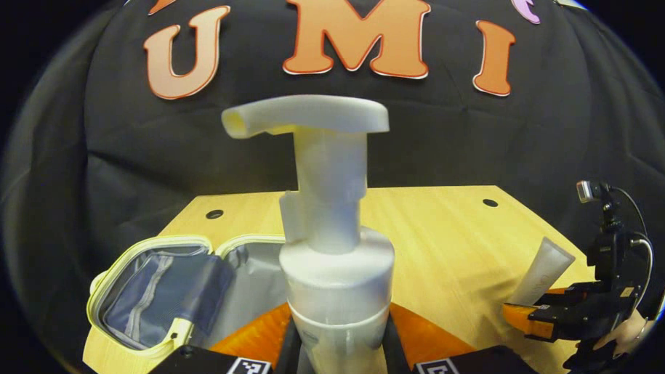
Tell me how far into the scene the spot at pixel [264, 268] sits, measured from the camera. [centimeters]
35.4
the spot at pixel [190, 125] vs the spot at pixel [222, 271], which is further away
spot at pixel [190, 125]
Which is the closer of the two, the spot at pixel [300, 330] or the spot at pixel [376, 64]?
spot at pixel [300, 330]
Report the point-to-point distance between the spot at pixel [376, 64] and the spot at pixel [190, 125]. [centimeters]
52.3
distance from camera to the spot at pixel [331, 91] (centimeters)?
54.0
how far away is the spot at pixel [221, 91] from the camera in this shot
[centimeters]
50.4
